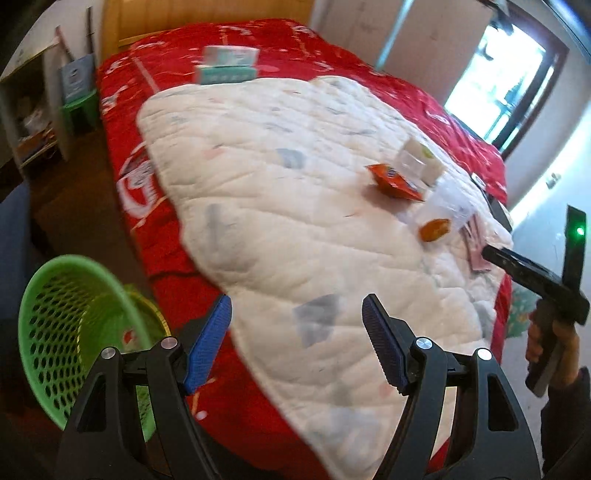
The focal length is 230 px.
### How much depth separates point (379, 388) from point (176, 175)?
approx. 80 mm

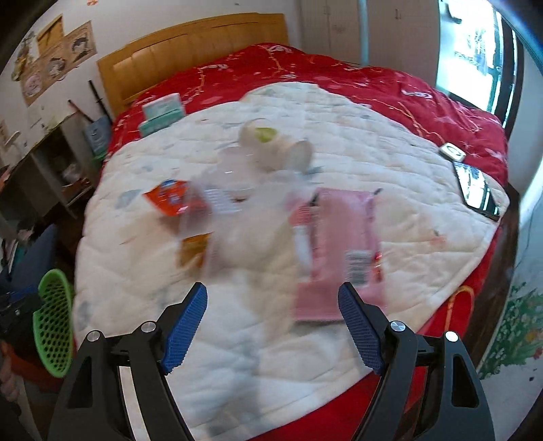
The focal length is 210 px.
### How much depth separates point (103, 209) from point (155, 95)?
approx. 756 mm

